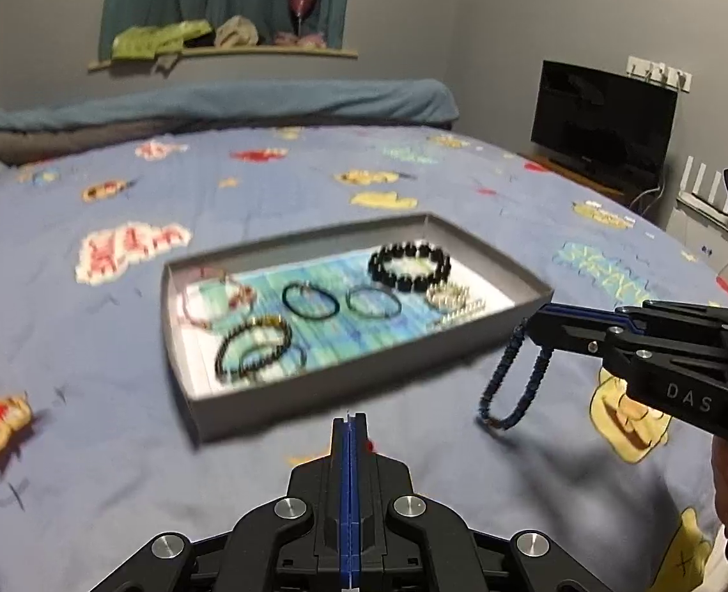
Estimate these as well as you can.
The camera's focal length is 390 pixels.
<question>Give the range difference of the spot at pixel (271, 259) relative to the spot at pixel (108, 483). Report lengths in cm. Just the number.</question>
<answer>21.8</answer>
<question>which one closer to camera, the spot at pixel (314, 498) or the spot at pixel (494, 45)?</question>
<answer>spot at pixel (314, 498)</answer>
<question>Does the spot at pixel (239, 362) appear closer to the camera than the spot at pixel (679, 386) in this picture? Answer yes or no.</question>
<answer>No</answer>
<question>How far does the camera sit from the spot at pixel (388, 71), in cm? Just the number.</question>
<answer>234.2</answer>
